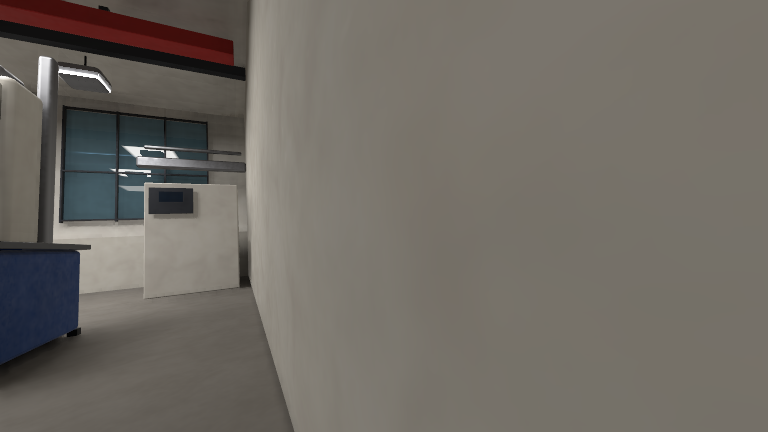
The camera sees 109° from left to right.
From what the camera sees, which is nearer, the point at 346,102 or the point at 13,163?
the point at 346,102

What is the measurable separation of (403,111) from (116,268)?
28.430 ft

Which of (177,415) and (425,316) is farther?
(177,415)

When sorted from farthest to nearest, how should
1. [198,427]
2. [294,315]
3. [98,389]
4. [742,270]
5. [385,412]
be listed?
[98,389] → [198,427] → [294,315] → [385,412] → [742,270]

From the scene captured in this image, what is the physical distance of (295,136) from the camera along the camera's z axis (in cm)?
88.4

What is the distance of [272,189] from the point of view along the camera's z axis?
1.538 m

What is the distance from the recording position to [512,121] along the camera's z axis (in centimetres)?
18.4

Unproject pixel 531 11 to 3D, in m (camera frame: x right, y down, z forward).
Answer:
(0.091, -0.126, 0.170)

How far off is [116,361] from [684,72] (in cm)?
280.9

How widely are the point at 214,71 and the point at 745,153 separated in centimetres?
703.2

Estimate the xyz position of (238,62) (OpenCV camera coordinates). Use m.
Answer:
(-2.927, -3.088, 5.587)

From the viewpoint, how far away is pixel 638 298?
0.418 ft

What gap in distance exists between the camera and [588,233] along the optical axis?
0.145 metres

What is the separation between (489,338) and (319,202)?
1.642 feet

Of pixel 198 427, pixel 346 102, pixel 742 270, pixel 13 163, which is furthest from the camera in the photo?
pixel 13 163

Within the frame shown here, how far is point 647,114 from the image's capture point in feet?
0.404

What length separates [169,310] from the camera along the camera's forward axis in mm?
3491

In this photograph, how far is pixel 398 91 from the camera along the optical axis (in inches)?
12.33

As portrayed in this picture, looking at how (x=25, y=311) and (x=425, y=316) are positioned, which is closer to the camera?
(x=425, y=316)

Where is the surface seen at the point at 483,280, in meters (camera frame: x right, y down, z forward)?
(0.075, 0.049, 0.209)

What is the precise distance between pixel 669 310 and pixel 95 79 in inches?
282.47

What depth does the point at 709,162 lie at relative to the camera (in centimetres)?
10.7

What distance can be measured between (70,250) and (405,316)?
12.301ft
